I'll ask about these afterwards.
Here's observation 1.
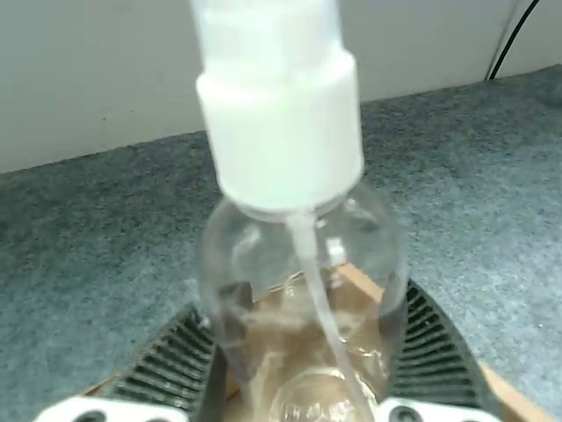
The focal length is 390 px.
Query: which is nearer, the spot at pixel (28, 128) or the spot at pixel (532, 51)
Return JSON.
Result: {"answer": "spot at pixel (28, 128)"}
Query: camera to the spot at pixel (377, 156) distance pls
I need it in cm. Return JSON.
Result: {"answer_cm": 25.0}
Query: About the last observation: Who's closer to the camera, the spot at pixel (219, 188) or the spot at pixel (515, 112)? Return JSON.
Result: {"answer": "spot at pixel (219, 188)"}
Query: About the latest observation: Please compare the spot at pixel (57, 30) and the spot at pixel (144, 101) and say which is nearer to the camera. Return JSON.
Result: {"answer": "spot at pixel (57, 30)"}
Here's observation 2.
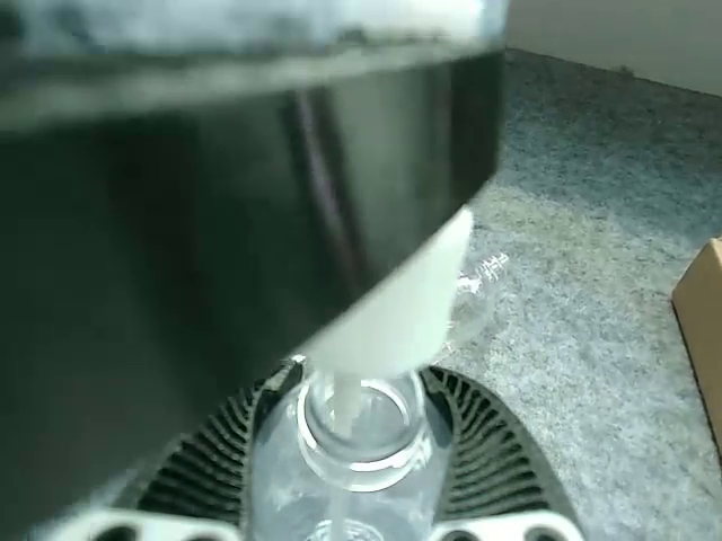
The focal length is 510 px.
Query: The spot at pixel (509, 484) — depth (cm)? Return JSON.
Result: {"answer_cm": 8.4}
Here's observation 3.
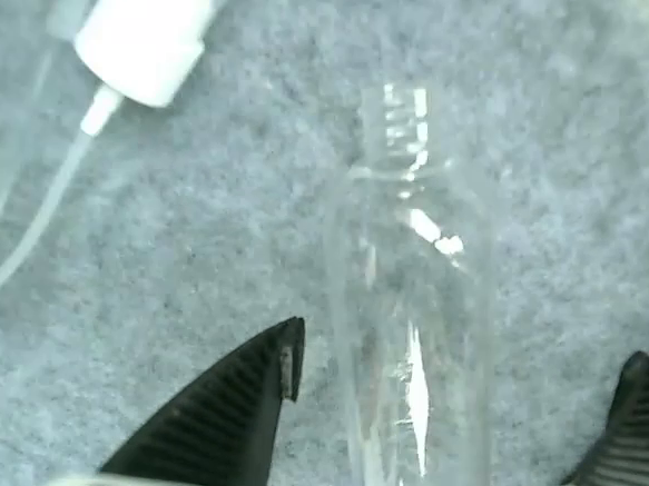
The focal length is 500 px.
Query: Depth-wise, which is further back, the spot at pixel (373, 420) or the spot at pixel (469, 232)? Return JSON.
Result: {"answer": "spot at pixel (373, 420)"}
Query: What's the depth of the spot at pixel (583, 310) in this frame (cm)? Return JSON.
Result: {"answer_cm": 15.1}
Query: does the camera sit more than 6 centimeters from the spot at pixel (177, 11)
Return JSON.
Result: {"answer": true}
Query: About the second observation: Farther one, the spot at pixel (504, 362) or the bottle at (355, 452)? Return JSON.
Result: {"answer": "spot at pixel (504, 362)"}
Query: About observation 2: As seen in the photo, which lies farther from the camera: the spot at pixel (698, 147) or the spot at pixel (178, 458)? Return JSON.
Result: {"answer": "spot at pixel (698, 147)"}
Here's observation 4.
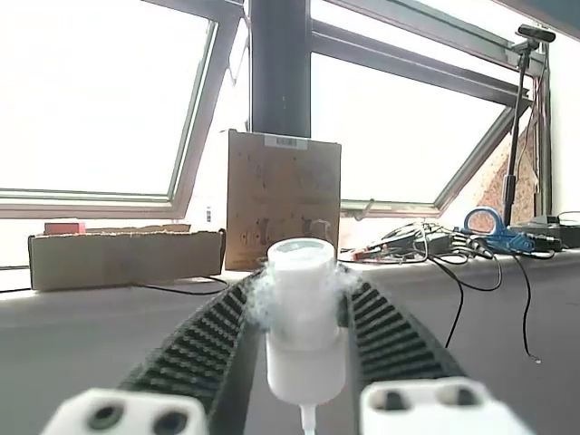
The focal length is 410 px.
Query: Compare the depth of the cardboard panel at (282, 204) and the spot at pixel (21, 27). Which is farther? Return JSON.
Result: {"answer": "spot at pixel (21, 27)"}
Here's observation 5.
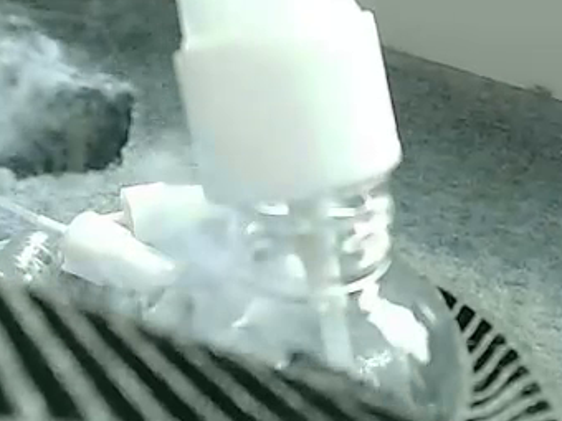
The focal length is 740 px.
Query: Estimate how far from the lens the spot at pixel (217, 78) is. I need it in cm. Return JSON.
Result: {"answer_cm": 7.9}
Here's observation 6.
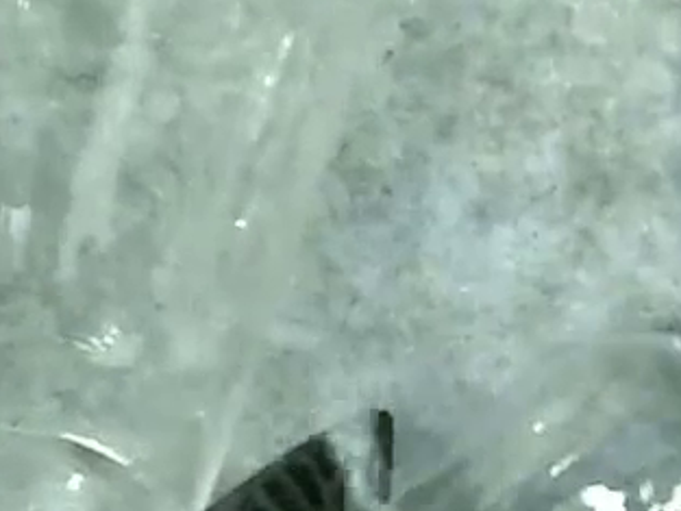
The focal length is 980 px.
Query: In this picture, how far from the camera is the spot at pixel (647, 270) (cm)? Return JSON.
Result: {"answer_cm": 11.9}
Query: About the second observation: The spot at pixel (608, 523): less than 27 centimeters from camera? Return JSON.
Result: {"answer": true}
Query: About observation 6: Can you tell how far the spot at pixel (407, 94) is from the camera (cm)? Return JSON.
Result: {"answer_cm": 11.6}
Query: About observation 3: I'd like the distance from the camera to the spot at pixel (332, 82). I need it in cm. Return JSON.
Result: {"answer_cm": 12.8}
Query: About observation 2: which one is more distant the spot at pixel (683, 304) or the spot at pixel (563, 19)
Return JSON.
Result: {"answer": "spot at pixel (563, 19)"}
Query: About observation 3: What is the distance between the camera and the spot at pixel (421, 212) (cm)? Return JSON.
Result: {"answer_cm": 14.2}
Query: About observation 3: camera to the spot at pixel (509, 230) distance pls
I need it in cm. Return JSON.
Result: {"answer_cm": 14.2}
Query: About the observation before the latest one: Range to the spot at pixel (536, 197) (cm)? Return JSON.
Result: {"answer_cm": 35.4}
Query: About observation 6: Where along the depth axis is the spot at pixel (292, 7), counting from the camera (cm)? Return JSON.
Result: {"answer_cm": 11.4}
